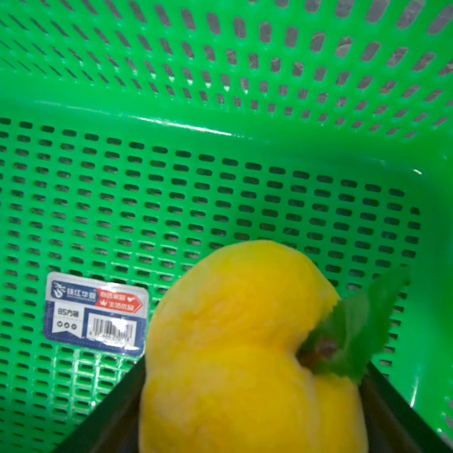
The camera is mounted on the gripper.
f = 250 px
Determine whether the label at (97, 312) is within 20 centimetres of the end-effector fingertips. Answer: Yes
